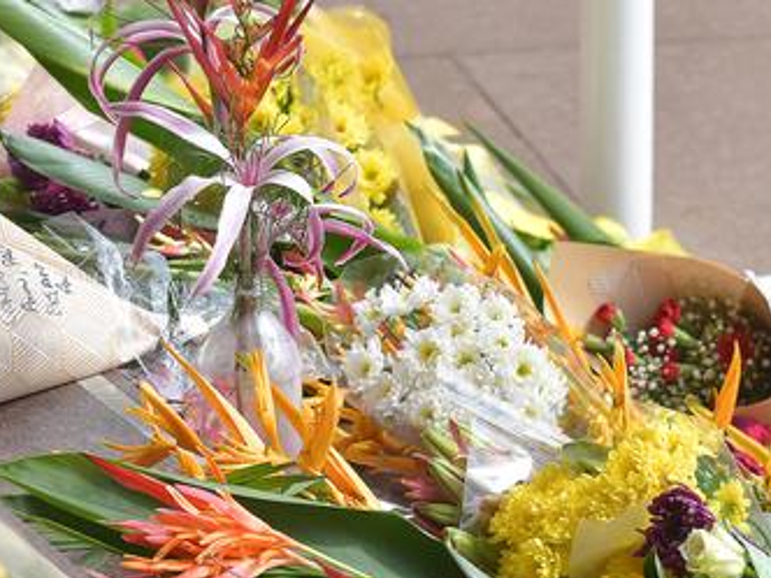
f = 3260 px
| distance camera to the white daisy bouquet @ x=447, y=358 | 2.39 m |
| the flower bouquet @ x=686, y=349 depth (from camera) | 2.71 m |
| more remote of the brown paper wrapping @ x=695, y=279 and the orange bird of paradise bloom @ x=247, y=435 | The brown paper wrapping |
| measured depth of the point at x=19, y=481 | 2.21 m |
| the point at x=163, y=307 distance from lens | 2.54 m |
